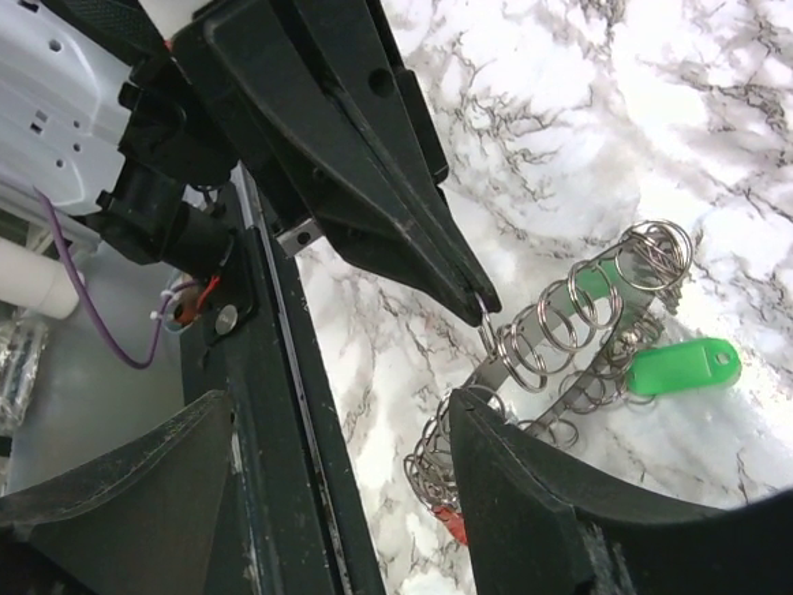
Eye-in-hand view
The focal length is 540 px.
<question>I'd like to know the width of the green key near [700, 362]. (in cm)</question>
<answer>approx. 2.1 cm</answer>
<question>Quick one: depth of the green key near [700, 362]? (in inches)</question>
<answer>approx. 9.5 in</answer>
